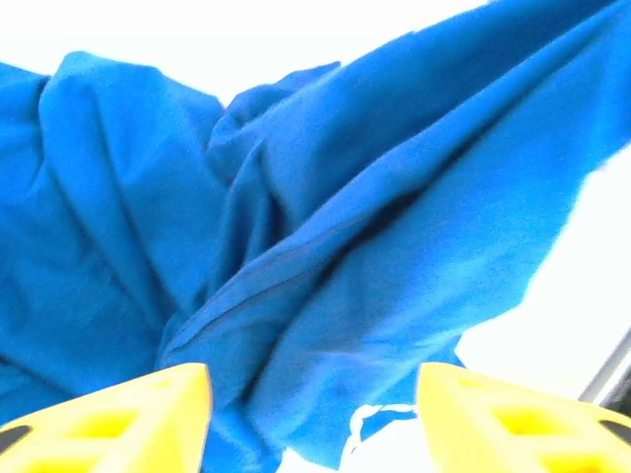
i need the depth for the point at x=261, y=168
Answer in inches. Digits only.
5.6

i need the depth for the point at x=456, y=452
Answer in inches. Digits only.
2.9

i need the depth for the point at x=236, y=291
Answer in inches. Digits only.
5.0

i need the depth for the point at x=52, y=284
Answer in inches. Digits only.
8.0

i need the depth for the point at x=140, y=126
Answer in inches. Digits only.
8.3

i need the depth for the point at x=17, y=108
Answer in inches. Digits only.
8.2

